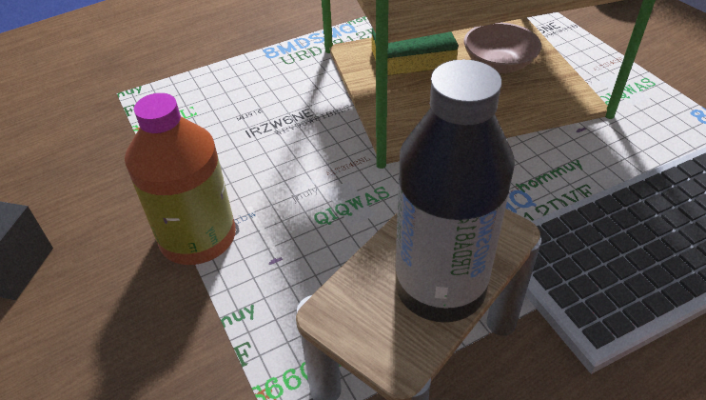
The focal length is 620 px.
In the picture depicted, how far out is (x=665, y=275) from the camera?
1.573ft

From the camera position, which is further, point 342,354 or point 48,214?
point 48,214

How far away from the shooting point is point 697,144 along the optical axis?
60.6cm

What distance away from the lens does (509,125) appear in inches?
24.46

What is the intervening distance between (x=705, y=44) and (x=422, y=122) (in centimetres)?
59.5

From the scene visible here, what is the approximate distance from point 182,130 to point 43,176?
0.232 metres

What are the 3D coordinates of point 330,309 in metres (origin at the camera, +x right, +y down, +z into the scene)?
(-0.013, 0.064, 0.367)

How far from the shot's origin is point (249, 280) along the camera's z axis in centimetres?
50.9

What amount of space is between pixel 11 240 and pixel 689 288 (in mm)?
524

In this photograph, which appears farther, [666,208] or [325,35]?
[325,35]

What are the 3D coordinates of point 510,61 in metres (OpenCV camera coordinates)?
(0.175, -0.154, 0.690)

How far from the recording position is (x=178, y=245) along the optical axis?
0.503m

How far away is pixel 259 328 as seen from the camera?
18.80 inches

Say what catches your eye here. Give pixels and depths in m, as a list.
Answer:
- bowl (502,46): 0.707 m
- bottle (179,183): 0.455 m

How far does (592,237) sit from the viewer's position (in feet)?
1.665

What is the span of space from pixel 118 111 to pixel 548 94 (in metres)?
0.459

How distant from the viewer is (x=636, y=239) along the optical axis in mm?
506

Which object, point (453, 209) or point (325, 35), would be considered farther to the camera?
point (325, 35)
